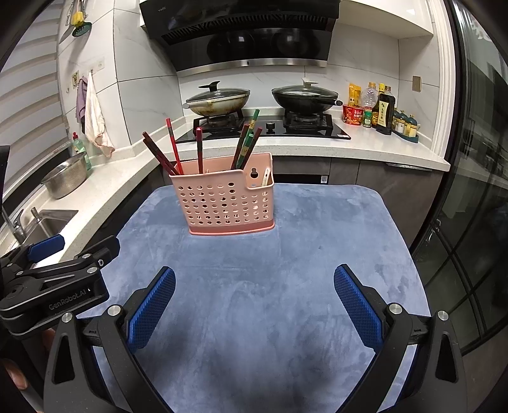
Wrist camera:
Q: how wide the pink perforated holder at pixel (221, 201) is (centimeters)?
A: 17.9 cm.
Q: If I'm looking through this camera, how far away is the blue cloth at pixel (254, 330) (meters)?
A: 0.250 m.
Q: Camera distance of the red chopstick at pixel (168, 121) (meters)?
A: 0.331 m.
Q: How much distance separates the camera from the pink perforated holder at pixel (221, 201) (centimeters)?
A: 35.6 cm.
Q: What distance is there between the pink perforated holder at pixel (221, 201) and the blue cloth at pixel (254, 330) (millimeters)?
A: 227 mm.
